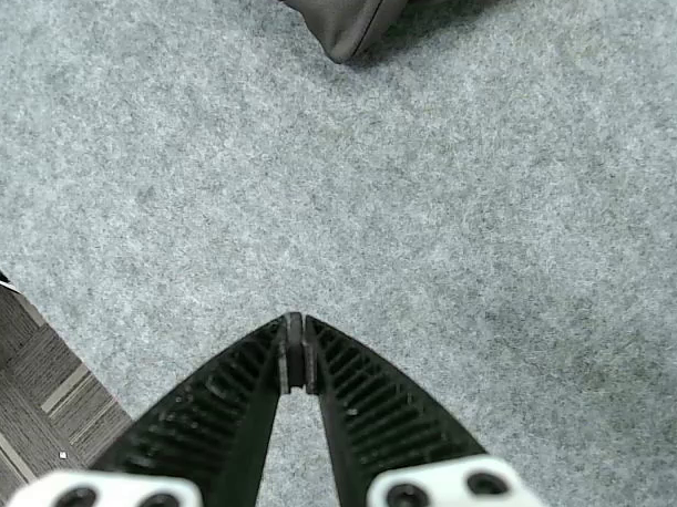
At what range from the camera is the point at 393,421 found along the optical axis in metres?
0.09

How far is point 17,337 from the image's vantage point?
1.28m

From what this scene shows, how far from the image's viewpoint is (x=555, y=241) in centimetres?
20.4

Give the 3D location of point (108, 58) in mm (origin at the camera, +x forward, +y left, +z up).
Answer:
(234, 109, 92)

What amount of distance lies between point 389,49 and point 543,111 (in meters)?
0.07

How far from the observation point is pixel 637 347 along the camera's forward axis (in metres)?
0.20

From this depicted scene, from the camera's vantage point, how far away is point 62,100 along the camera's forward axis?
0.24 meters

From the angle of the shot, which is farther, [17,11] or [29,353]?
[29,353]

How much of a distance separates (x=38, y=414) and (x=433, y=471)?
1499mm

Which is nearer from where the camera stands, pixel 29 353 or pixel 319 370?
pixel 319 370

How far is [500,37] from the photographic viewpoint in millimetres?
201

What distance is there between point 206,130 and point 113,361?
12.1 centimetres

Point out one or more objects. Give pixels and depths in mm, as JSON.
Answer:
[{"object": "brown wood-patterned floor", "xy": [18, 390], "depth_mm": 1291}]

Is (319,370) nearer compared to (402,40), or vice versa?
(319,370)

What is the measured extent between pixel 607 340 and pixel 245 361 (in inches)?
6.09

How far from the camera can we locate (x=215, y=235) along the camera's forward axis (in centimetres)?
23.2

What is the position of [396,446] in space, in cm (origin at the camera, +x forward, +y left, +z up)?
(8.7, -1.0, -3.3)

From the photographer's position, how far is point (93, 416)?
1.27 m
